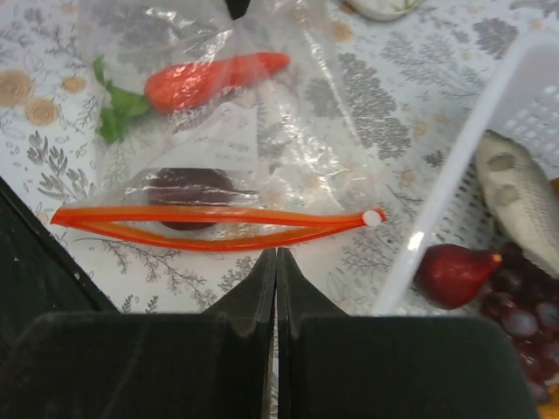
Which way should the gripper drift, right or left, to bump into the dark purple round fruit at [175, 187]? -> left
With col = int(2 * x / width), which index would the white perforated basket at [517, 106] get, column 1 or column 0? -> column 1
